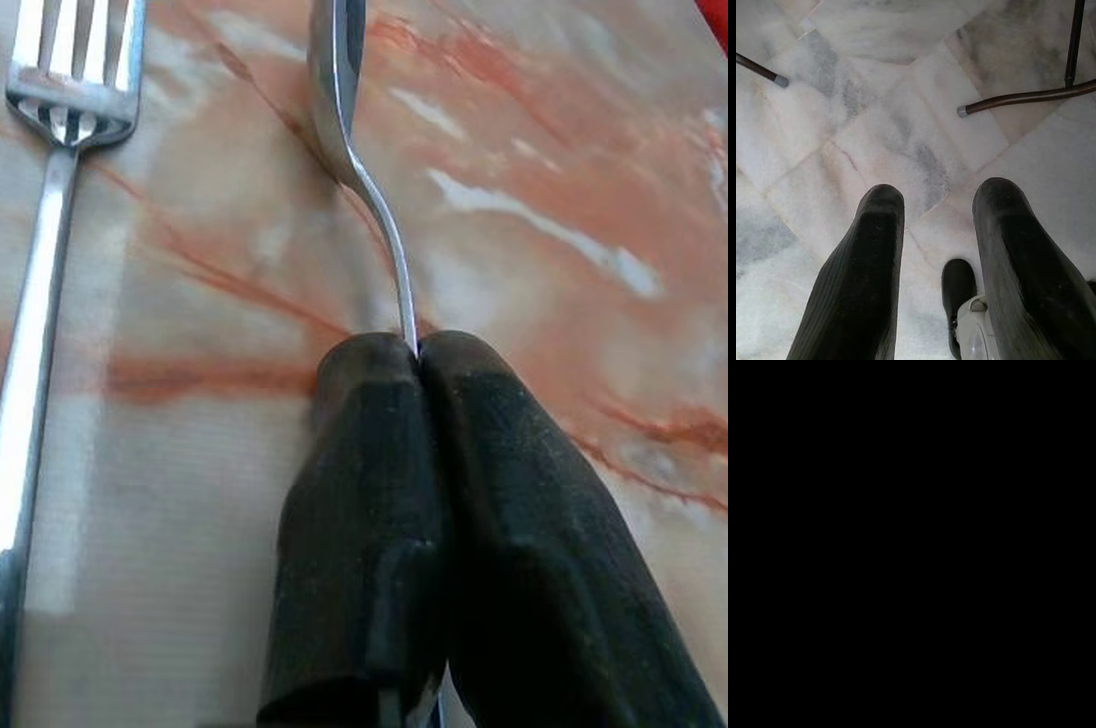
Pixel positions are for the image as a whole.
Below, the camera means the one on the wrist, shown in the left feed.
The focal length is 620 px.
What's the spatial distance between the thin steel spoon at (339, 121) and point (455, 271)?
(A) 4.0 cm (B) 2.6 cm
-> A
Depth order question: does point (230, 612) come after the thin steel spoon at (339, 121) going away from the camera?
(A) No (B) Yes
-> A
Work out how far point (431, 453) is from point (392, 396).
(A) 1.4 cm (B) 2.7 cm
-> A
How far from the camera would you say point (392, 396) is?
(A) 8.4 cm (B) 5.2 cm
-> A
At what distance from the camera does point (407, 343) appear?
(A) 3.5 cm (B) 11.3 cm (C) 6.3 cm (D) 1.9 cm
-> B
